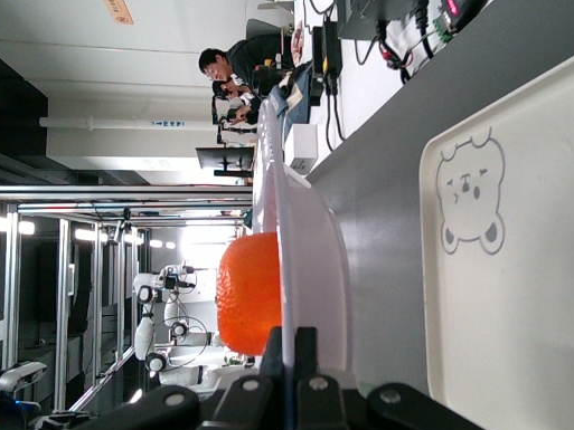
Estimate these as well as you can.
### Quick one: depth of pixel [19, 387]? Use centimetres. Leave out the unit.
72.6

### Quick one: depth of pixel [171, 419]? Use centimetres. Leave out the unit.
10.8

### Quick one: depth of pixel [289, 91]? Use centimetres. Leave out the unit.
125.9

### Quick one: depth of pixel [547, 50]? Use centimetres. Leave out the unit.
27.0

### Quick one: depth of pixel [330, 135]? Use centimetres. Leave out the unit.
95.9

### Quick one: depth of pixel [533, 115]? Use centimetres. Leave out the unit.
28.1

